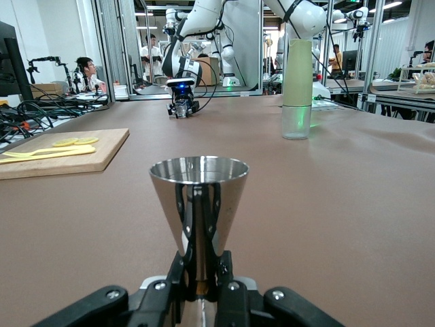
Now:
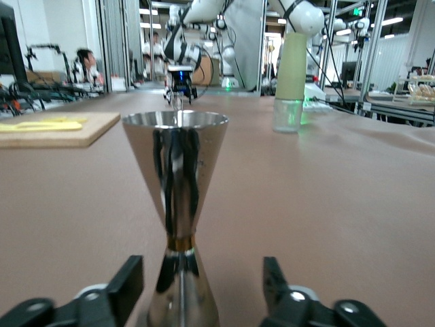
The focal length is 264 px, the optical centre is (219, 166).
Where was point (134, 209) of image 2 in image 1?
[161, 243]
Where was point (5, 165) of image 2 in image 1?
[27, 199]
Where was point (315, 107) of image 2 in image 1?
[321, 105]
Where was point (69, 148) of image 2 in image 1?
[85, 173]
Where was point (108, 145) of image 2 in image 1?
[122, 167]
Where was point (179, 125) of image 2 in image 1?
moved
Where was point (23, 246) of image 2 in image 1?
[62, 294]
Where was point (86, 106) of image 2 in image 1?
[94, 122]
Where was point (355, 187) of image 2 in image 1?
[374, 201]
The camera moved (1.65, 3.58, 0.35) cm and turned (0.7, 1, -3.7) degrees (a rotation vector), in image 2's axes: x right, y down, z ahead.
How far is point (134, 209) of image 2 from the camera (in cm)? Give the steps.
Same point in image 1: (161, 243)
Lens distortion: small
Without the rotation = (161, 243) rotated by (-0.7, -1, 3.7) degrees = (151, 243)
Disparity in y = 243 - 209 = 34 px
Pixels from centre = 243 - 166 = 77 px
Depth = (focal length * move down - pixels from centre * move ahead) / disparity = (264 * 3.58 - 77 * 0.35) / 34 = (945.12 - 26.95) / 34 = 918.17 / 34 = 27.0 cm
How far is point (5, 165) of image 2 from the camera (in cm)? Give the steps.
Same point in image 1: (27, 199)
Lens distortion: small
Without the rotation = (27, 199) rotated by (-0.7, -1, 3.7) degrees = (18, 190)
Disparity in y = 190 - 165 = 25 px
Pixels from centre = 190 - 166 = 24 px
Depth = (focal length * move down - pixels from centre * move ahead) / disparity = (264 * 3.58 - 24 * 0.35) / 25 = (945.12 - 8.4) / 25 = 936.72 / 25 = 37.5 cm
